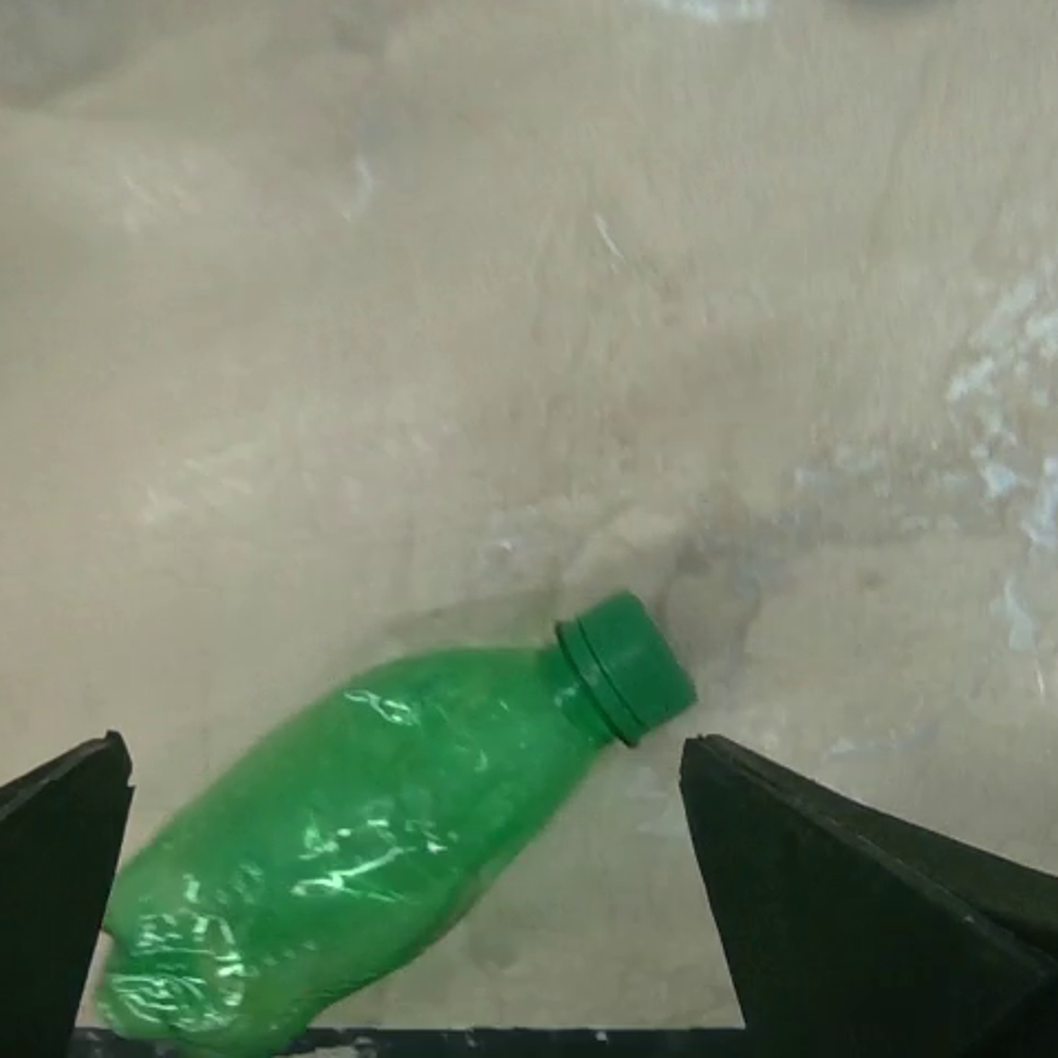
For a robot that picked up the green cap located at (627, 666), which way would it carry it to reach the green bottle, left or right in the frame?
left
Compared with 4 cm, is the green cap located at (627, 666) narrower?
yes
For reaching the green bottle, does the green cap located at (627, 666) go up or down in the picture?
down
